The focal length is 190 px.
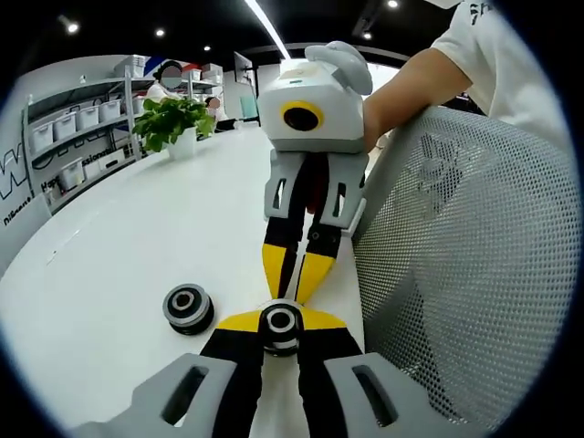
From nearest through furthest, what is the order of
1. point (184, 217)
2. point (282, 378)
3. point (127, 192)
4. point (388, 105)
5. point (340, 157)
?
point (282, 378)
point (340, 157)
point (388, 105)
point (184, 217)
point (127, 192)

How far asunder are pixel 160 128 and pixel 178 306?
0.768 metres

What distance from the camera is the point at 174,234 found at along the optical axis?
240 mm

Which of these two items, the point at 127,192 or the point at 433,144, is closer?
the point at 433,144

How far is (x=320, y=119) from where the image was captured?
0.109m

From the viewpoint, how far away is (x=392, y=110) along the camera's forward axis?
0.596 feet

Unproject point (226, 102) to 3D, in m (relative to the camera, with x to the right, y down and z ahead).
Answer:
(-1.799, -3.530, 4.698)

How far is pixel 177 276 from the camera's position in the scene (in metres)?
0.175

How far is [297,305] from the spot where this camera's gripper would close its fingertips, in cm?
1.3

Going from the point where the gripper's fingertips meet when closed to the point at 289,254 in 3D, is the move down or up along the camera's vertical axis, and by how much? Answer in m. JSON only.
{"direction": "up", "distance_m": 0.034}

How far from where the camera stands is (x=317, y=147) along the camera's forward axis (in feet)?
0.463

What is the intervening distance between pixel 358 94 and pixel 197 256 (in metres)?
0.223

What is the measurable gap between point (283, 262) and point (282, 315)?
0.040 metres

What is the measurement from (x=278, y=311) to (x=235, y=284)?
0.064m

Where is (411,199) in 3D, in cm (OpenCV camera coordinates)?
(13.2, -2.5, 17.6)

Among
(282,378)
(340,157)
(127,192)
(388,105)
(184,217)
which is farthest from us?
(127,192)

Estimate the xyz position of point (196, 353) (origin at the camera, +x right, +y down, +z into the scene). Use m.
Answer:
(-0.069, 0.099, 0.109)

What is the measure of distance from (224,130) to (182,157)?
1223 mm

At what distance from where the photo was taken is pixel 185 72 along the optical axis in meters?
2.436

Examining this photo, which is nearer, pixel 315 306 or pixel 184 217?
pixel 315 306

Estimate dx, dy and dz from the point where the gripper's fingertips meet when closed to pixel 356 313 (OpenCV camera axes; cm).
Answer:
(5.3, 1.7, 2.5)

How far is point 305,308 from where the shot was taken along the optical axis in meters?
0.111

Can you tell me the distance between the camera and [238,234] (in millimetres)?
240

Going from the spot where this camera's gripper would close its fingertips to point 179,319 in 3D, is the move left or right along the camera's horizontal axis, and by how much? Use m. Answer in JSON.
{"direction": "left", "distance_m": 0.085}

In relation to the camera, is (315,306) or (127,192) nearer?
(315,306)

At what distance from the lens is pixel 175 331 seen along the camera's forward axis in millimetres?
122

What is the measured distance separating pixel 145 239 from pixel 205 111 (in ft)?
2.247
